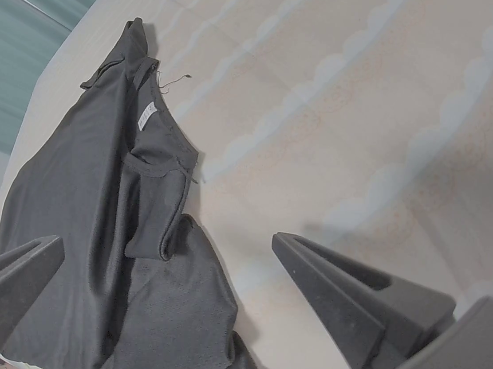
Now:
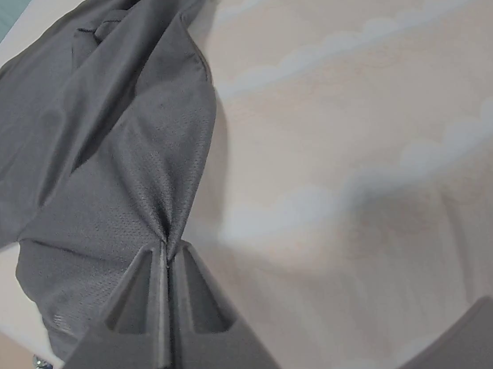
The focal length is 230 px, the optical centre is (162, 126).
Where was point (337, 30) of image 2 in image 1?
[294, 84]
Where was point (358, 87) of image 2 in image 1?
[320, 137]
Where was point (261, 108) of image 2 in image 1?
[247, 177]
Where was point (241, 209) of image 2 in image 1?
[249, 263]
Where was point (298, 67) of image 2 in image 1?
[268, 132]
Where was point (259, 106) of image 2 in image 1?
[245, 177]
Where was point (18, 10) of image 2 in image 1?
[24, 100]
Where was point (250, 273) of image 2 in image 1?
[267, 310]
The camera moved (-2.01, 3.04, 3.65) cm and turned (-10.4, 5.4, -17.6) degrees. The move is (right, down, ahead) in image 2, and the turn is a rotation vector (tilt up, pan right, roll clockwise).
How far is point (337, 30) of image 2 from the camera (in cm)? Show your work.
In image 1: (294, 84)
Lens distortion: too large to triangulate
Depth by eye: about 11.3 cm
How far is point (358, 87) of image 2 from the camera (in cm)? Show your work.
In image 1: (320, 137)
Lens distortion: too large to triangulate
Depth by eye: about 9.4 cm
